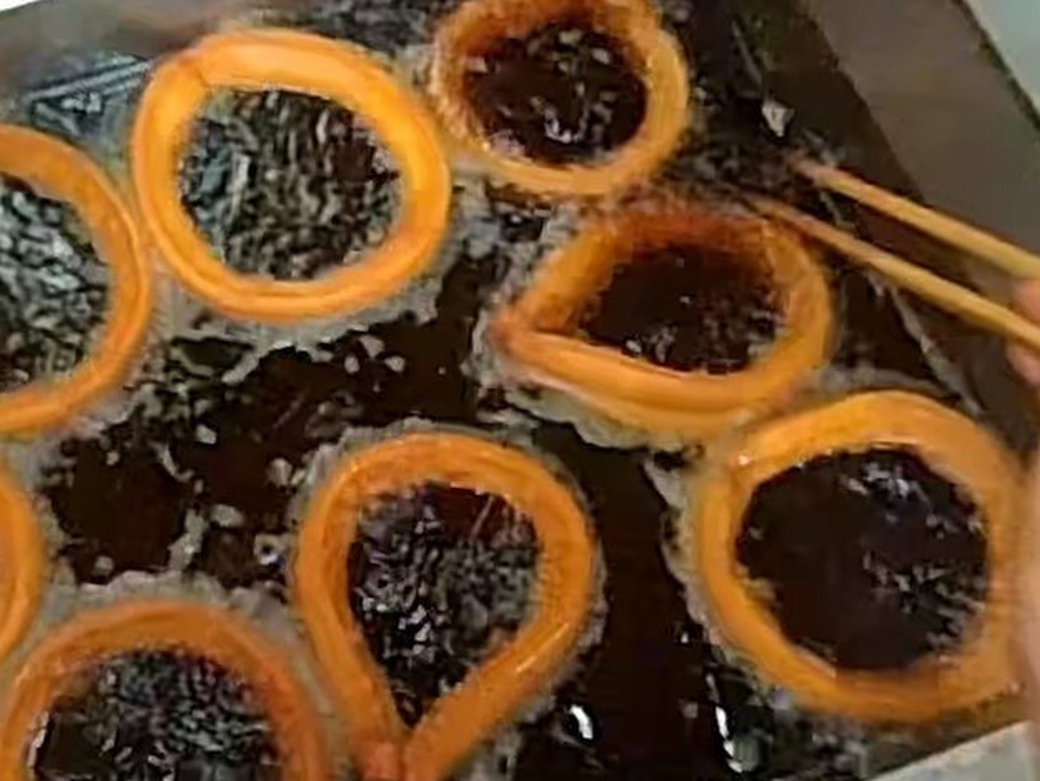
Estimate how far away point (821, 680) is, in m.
0.617
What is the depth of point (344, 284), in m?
0.712
